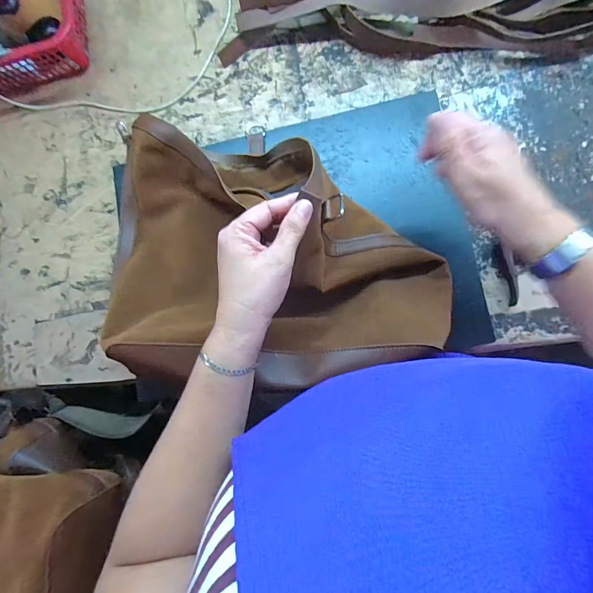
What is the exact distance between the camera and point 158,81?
0.492 metres

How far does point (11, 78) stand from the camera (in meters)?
0.503

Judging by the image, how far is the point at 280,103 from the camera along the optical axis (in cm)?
46.2

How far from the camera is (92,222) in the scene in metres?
0.476

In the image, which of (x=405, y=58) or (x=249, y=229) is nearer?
(x=249, y=229)

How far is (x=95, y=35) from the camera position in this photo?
0.512 m

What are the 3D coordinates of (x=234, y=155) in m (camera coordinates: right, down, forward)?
(-0.075, -0.171, 0.426)

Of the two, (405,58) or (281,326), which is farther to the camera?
(405,58)

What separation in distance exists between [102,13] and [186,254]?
408mm

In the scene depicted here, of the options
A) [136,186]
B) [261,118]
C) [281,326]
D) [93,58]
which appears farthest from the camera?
[93,58]

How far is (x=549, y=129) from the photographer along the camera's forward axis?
42.0 centimetres

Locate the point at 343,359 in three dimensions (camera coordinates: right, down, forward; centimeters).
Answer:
(4.5, 6.1, 33.7)

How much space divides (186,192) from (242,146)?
0.089 meters

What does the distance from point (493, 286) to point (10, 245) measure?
2.082ft

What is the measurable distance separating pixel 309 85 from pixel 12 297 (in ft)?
1.608

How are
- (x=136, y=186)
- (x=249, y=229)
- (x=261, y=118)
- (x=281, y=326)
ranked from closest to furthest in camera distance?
(x=249, y=229), (x=281, y=326), (x=136, y=186), (x=261, y=118)

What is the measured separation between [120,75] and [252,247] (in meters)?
0.409

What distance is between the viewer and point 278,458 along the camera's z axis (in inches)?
8.33

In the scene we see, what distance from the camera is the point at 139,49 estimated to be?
49.3cm

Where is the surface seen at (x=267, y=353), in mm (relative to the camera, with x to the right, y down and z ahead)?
(-28, 55, 342)

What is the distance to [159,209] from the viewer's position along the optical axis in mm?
415

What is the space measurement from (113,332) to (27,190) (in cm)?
30.7
